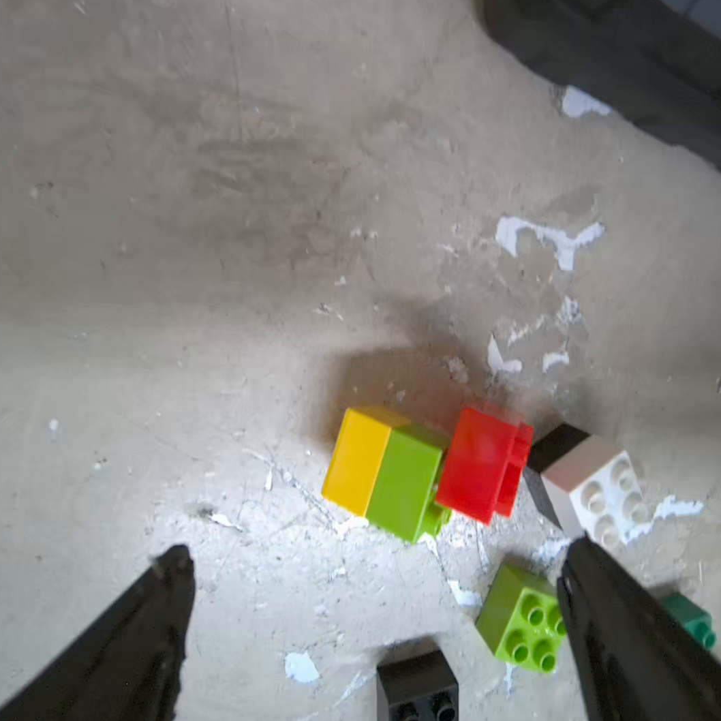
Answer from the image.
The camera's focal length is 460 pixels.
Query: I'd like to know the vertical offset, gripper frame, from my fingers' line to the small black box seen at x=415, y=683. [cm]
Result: down 13.4
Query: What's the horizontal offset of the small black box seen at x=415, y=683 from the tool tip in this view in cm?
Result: right 1.1
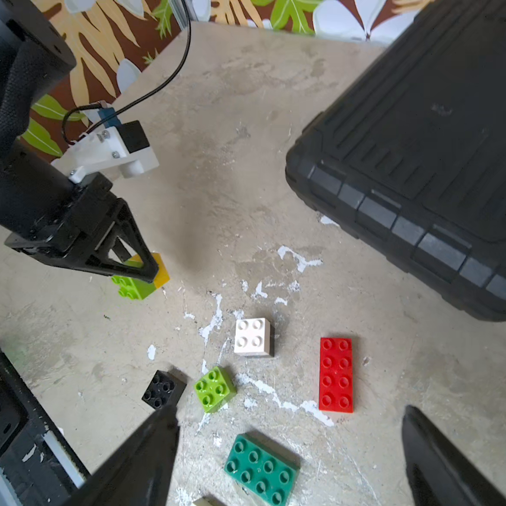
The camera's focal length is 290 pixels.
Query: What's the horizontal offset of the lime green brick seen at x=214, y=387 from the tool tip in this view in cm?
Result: left 7.4
